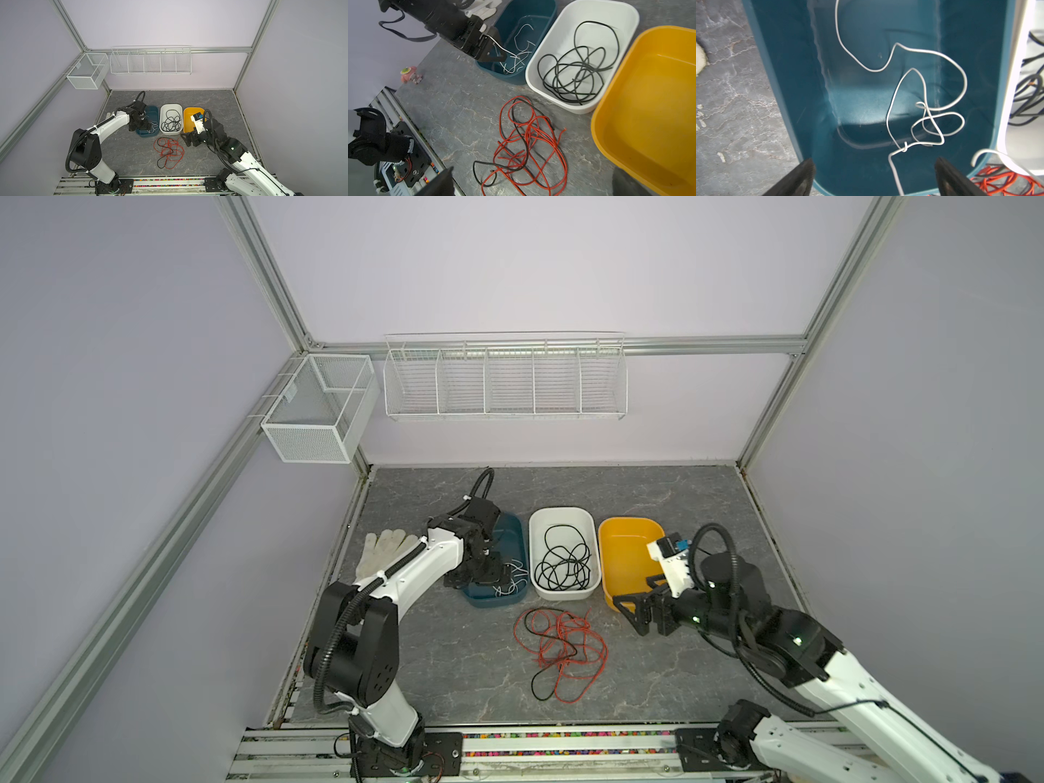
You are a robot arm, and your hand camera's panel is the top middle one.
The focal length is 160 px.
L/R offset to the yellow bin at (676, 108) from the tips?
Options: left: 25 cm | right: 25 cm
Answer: right: 25 cm
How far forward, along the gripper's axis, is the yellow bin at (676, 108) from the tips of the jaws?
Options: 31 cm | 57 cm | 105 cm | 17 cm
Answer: 17 cm
